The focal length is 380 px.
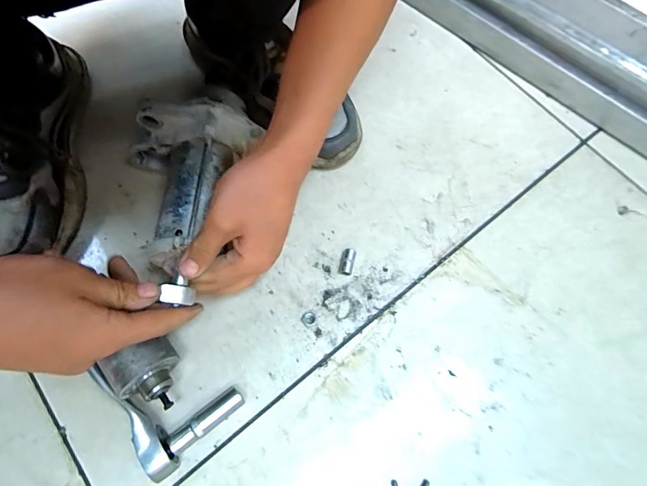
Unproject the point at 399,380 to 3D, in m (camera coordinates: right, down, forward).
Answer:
(0.070, 0.126, 0.343)

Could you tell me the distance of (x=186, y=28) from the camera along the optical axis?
47.1 centimetres

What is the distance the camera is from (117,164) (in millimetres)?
417

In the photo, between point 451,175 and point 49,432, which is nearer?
point 49,432

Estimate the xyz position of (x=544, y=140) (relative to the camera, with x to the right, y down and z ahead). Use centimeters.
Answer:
(26.7, -12.3, 44.6)

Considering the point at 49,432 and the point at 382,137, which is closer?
the point at 49,432

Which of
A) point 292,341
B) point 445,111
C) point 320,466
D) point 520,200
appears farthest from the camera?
point 445,111

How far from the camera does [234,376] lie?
0.343 meters

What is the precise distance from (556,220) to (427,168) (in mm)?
154

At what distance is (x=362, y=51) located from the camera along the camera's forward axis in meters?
0.286

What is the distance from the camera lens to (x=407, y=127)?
44.5 centimetres

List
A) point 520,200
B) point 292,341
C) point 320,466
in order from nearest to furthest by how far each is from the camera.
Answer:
1. point 320,466
2. point 292,341
3. point 520,200

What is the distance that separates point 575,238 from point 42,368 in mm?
481

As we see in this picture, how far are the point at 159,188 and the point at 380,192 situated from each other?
0.787 ft

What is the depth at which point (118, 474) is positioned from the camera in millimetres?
311

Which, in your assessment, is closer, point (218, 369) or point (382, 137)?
point (218, 369)

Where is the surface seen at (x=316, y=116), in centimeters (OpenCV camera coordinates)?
(-0.4, -9.2, 27.5)

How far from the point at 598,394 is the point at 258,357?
1.031 ft

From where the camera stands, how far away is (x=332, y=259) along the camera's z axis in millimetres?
384

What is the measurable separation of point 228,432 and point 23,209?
0.272 metres

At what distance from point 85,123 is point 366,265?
14.03 inches

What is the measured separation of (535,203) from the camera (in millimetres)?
419

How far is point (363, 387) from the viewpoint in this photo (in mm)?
341
